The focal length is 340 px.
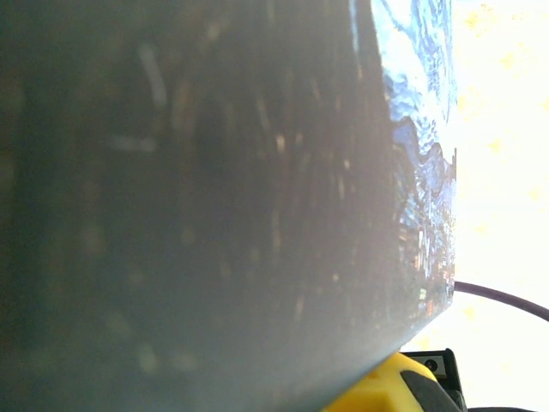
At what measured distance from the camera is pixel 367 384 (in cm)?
5.9

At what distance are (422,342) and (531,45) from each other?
0.524 metres

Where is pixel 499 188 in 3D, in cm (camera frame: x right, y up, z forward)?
(37.9, 3.0, 55.3)

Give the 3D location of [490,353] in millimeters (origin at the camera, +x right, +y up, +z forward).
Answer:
(360, -239, 547)

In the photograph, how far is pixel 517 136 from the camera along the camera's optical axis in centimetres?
54.5

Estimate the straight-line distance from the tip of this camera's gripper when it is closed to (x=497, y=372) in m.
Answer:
0.628

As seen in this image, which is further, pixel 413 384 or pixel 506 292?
pixel 506 292

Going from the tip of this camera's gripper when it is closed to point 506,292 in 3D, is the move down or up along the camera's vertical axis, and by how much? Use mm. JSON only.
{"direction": "down", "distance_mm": 104}

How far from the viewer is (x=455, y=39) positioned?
58.4 cm

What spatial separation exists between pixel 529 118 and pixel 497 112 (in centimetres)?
4.6

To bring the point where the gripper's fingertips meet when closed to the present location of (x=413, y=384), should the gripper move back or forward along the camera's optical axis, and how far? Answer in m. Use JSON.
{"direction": "back", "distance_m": 0.035}

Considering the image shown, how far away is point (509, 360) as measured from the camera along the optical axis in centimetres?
53.7

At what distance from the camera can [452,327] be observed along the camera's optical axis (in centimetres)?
56.9

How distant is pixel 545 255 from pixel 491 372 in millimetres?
208

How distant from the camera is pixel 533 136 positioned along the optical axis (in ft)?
1.760

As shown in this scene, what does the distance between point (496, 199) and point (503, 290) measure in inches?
5.87

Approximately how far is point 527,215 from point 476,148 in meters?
0.133

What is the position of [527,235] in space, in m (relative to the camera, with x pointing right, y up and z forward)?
(0.412, -0.046, 0.536)

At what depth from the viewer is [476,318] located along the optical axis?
55.7cm

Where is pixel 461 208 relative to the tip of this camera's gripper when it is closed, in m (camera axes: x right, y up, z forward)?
(0.326, 0.032, 0.480)

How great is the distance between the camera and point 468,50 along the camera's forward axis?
1.890ft

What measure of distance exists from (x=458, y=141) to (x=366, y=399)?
0.622 m

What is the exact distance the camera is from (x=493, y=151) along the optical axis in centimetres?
55.7
